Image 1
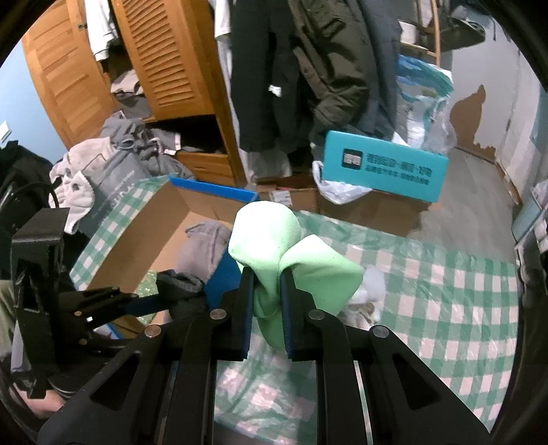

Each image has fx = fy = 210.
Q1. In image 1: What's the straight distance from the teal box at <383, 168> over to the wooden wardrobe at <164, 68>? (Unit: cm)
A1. 84.9 centimetres.

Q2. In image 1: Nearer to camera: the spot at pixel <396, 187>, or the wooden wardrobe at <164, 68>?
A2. The spot at pixel <396, 187>.

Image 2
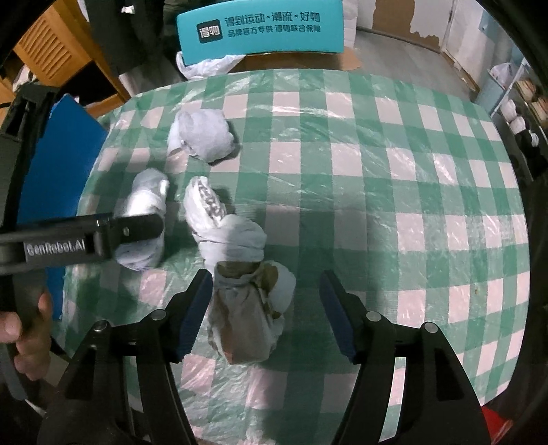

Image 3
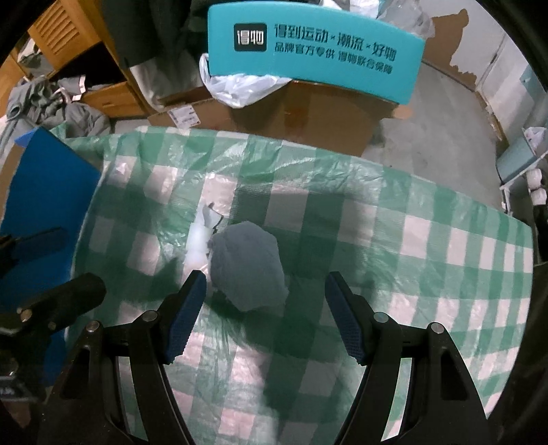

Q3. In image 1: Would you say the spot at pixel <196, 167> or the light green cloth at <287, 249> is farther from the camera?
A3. The spot at pixel <196, 167>.

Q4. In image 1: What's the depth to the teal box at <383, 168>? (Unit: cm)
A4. 46.1 centimetres.

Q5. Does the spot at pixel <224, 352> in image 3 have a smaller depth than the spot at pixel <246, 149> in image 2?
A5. Yes.

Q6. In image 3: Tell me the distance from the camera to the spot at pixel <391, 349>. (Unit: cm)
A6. 5.3 centimetres.

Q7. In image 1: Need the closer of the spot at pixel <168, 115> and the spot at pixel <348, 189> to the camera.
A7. The spot at pixel <348, 189>.

